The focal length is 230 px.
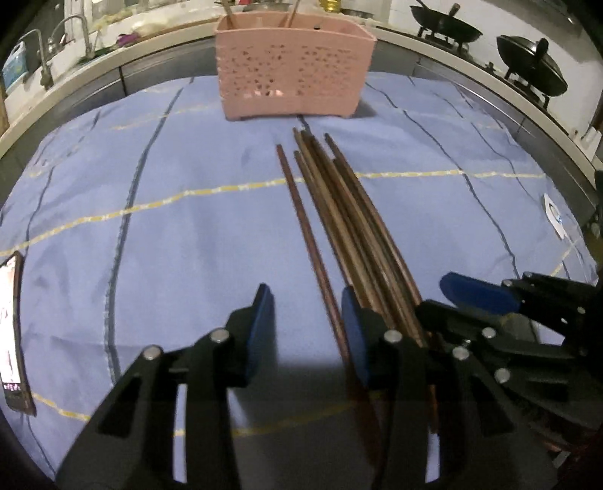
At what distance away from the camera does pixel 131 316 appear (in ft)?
0.334

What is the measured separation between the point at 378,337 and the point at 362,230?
0.083 metres

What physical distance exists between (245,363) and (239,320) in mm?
24

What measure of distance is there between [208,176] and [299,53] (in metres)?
0.144

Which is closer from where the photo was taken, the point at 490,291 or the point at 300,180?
the point at 490,291

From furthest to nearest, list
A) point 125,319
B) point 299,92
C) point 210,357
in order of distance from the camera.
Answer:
point 299,92, point 125,319, point 210,357

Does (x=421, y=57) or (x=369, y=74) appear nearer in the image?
(x=369, y=74)

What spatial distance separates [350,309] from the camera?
102mm

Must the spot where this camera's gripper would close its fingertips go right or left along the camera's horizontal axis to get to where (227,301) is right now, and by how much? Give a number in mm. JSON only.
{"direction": "left", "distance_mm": 42}

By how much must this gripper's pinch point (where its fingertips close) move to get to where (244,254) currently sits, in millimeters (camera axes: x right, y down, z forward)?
(-36, -25, 5)

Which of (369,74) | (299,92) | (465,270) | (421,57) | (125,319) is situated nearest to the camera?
(125,319)

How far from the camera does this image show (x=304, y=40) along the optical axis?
156 millimetres

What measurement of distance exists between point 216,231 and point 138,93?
376 mm

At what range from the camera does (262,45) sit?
0.154m

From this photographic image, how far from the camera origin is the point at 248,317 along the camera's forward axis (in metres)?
0.093

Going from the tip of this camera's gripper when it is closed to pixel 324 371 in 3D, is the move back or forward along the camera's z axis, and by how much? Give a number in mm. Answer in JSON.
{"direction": "back", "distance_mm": 23}

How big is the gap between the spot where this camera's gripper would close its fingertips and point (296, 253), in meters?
0.028

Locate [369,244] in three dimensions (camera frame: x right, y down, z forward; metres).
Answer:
(0.041, 0.004, 0.146)

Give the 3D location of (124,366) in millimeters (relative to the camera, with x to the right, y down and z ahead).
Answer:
(-102, 72, 86)

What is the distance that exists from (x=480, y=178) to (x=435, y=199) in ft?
0.347

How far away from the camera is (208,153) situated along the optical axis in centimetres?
18.1

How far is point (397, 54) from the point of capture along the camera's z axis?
1.739 feet

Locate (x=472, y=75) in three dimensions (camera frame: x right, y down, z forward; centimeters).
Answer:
(46.4, -45.2, 39.3)

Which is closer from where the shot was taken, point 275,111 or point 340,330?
point 340,330

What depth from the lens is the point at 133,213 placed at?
0.455ft

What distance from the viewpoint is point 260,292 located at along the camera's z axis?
0.112 metres

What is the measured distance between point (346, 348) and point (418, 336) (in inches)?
1.77
